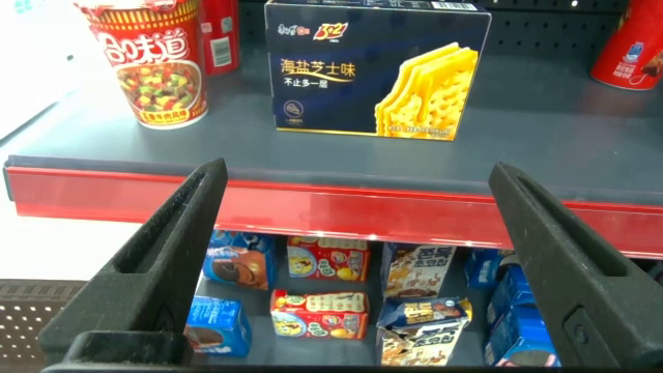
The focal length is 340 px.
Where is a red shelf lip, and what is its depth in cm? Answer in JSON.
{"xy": [440, 218], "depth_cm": 23.7}
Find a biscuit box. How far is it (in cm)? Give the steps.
Pixel: (374, 58)
Opposite edges: (269, 61), (473, 72)
Size in the image = √((473 − 269)² + (72 − 61)²) = 204 px
Actual size ≈ 15.0 cm
Distance from the camera = focal length × actual size / size in the image = 340 × 15.0 / 204 = 25.0 cm
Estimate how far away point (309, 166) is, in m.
0.249
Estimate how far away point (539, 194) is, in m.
0.106
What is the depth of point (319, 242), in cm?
57.9
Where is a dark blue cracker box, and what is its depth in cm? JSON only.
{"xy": [519, 346], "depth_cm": 44.6}
